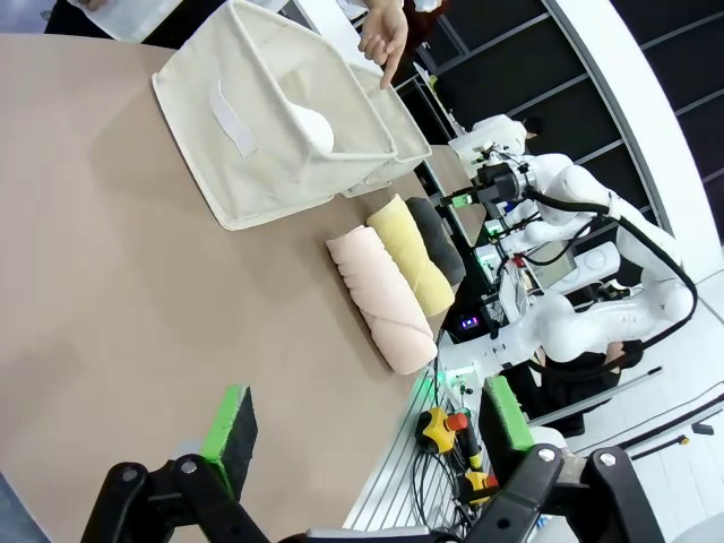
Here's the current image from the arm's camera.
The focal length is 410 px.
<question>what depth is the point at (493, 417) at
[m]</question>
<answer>~0.128 m.</answer>
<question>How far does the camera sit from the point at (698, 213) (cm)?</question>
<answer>~332.6 cm.</answer>
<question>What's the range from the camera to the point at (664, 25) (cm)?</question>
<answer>~280.0 cm.</answer>
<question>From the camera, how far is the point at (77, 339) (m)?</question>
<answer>~0.234 m.</answer>
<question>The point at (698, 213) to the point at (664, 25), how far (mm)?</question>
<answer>~2046 mm.</answer>
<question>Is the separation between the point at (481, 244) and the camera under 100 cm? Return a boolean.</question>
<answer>False</answer>
